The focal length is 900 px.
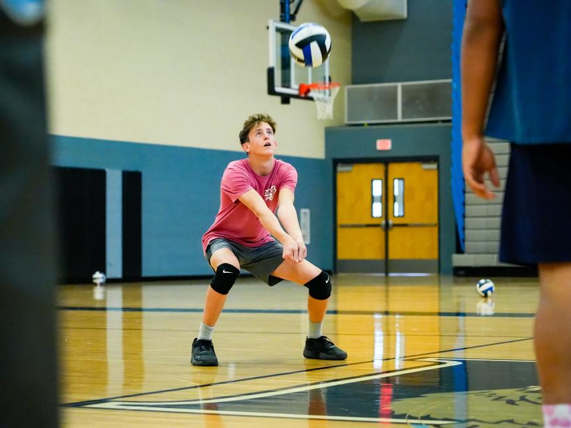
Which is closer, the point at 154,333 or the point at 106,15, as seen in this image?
the point at 154,333

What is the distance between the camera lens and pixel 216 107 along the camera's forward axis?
15837mm

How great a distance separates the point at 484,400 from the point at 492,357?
4.73 feet

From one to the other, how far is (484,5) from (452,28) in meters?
17.0

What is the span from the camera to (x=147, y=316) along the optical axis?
25.7 ft

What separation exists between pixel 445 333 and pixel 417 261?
12.3 metres

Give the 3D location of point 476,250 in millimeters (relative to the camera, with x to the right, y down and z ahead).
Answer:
(3664, 698, 17199)

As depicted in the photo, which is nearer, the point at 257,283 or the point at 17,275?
the point at 17,275

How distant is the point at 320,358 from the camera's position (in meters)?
4.75

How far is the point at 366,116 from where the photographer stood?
61.0 ft

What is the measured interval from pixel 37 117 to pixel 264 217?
3886 mm

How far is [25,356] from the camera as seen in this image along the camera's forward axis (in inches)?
27.0

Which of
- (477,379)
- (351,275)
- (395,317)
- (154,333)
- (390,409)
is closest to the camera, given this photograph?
(390,409)

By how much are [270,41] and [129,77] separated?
8.29 ft

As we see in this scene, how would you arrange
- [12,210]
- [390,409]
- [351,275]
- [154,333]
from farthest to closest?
[351,275] → [154,333] → [390,409] → [12,210]

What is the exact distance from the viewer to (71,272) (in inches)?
553

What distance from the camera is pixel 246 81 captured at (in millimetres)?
16329

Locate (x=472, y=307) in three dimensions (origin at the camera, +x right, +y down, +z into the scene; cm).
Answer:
(180, 90, 862)

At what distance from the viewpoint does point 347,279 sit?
15772mm

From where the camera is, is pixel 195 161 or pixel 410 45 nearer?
pixel 195 161

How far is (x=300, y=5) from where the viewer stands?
53.8 ft

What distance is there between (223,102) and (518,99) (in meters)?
14.4

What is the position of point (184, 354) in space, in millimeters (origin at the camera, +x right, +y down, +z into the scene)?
(-570, 790, 5067)
